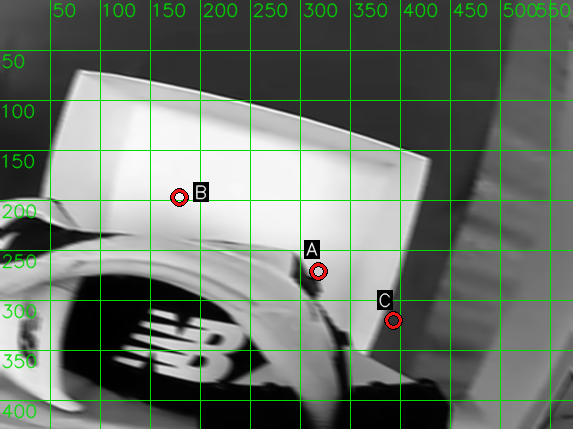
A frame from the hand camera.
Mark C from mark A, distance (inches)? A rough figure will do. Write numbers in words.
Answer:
five inches
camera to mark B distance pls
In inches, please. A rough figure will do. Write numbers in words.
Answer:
seventeen inches
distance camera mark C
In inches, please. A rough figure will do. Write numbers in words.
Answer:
seventeen inches
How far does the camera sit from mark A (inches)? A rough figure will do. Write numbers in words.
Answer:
seventeen inches
